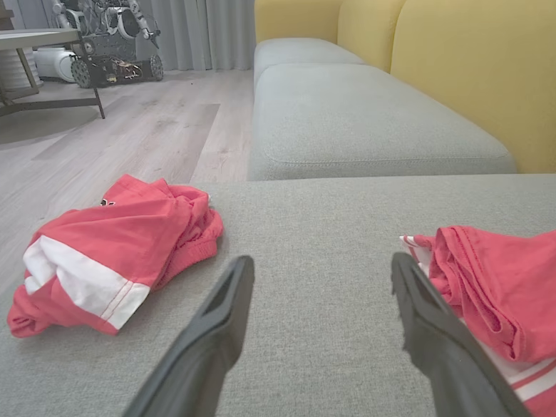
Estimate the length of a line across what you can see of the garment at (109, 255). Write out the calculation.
Actual size ≈ 20.3 cm
Edge pixels: (13, 333), (193, 188)
Size in pixels = √((193 - 13)² + (333 - 188)²) = 231 px
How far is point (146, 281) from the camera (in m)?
0.272
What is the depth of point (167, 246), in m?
0.292
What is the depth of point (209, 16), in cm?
325.2
